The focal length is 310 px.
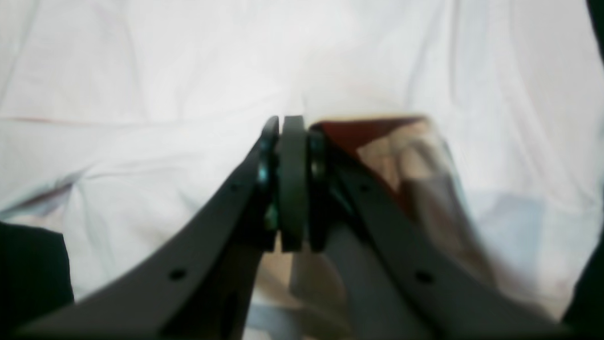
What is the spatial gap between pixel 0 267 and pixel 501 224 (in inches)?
13.59

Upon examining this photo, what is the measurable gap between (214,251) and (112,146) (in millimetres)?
161

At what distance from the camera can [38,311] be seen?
0.236 m

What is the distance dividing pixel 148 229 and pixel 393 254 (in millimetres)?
160

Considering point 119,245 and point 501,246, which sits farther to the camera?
point 119,245

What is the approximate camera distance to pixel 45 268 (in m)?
0.229

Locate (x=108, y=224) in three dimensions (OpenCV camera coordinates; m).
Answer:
(-0.115, 0.032, 0.185)

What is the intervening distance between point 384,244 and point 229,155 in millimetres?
118

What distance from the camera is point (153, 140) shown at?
0.181 metres

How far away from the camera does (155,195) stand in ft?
0.594

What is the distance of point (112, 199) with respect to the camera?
0.184 metres

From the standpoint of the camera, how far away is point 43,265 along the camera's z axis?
0.228 m

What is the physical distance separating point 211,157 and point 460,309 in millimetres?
143

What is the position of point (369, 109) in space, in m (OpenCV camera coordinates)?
(0.031, -0.027, 0.142)

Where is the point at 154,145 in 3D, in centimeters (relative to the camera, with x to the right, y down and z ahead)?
(-8.6, -1.4, 18.0)

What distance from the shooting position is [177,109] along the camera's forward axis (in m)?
0.176

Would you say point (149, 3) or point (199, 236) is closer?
point (199, 236)

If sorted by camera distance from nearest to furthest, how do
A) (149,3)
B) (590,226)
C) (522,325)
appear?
(522,325)
(590,226)
(149,3)

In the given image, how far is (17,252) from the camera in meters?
0.235

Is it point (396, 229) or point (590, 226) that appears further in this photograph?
point (590, 226)

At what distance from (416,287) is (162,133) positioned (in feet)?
0.540

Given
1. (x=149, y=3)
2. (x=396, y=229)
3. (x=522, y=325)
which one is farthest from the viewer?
(x=149, y=3)

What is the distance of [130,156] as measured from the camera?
184 millimetres
